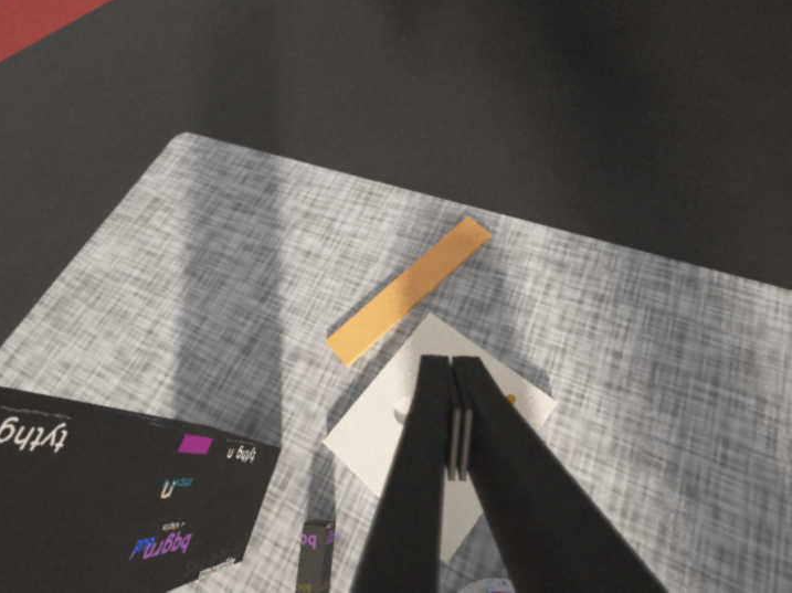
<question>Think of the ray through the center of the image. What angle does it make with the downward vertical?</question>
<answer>about 26 deg</answer>
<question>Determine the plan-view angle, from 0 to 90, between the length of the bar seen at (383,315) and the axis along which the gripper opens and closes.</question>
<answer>about 44 deg</answer>
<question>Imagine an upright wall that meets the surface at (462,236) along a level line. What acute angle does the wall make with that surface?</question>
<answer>about 90 deg</answer>
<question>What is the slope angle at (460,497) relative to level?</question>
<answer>about 0 deg</answer>
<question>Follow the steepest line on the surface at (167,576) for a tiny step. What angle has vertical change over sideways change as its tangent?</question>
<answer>about 90 deg</answer>
